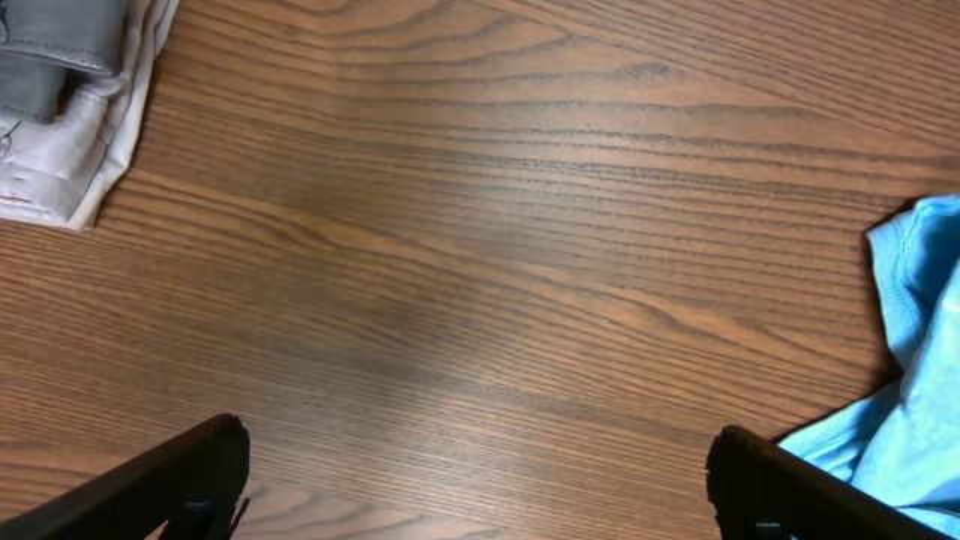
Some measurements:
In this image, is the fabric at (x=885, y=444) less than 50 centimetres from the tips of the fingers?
yes
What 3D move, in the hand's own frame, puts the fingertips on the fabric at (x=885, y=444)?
right: 24.1 centimetres, down: 14.7 centimetres and forward: 14.3 centimetres
